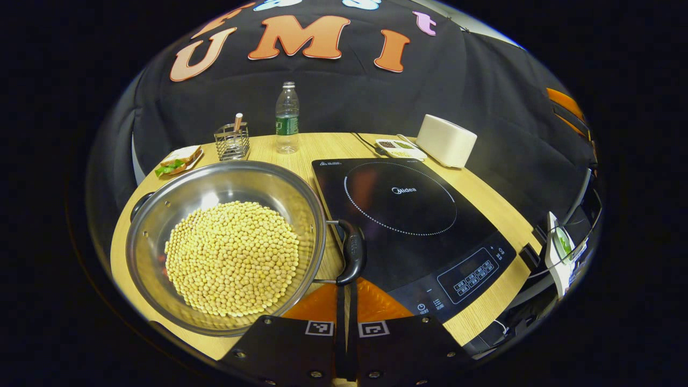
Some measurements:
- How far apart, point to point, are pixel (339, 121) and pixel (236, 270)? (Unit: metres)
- approximately 0.724 m
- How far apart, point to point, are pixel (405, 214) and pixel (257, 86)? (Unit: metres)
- approximately 0.700 m
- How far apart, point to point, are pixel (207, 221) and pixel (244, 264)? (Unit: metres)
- approximately 0.110 m
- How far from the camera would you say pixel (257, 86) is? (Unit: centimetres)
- approximately 46.6 cm
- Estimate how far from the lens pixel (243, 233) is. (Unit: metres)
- approximately 0.209 m
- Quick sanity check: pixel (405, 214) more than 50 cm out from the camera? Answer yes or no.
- no
